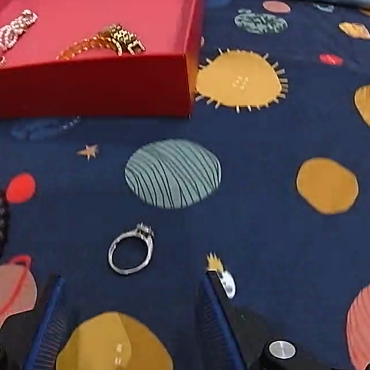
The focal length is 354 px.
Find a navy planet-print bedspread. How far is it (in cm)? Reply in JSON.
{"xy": [302, 110], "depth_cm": 19.9}
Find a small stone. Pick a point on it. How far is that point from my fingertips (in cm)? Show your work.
Where the fingertips would meet: pixel (135, 294), depth ≈ 12.9 cm
Small stone: pixel (129, 250), depth ≈ 15.9 cm
Ahead = object depth - fingertip depth = 15.9 - 12.9 = 3.0 cm
Right of the fingertips ≈ -0.2 cm
Down from the fingertips ≈ -1.2 cm
Distance = √(ahead² + right² + down²) = √(3.0² + (-0.2)² + (-1.2)²) = 3.2 cm
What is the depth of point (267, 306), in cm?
12.9
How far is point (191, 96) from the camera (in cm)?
20.5
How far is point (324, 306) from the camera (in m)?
0.123
